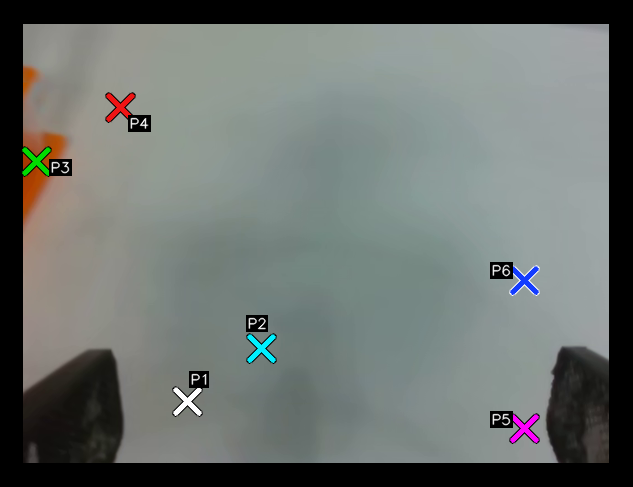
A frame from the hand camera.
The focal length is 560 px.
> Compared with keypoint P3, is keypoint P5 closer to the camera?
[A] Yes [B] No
[A]
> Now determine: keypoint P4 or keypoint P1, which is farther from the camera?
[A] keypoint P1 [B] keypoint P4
[B]
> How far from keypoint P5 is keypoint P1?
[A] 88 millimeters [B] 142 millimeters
[B]
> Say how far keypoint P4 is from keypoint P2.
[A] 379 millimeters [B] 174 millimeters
[B]
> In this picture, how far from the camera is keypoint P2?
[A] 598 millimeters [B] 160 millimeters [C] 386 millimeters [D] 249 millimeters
[D]
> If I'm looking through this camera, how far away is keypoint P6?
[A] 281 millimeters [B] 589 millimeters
[A]
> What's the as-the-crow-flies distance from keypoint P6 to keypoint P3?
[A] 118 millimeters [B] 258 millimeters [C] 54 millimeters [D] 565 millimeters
[B]
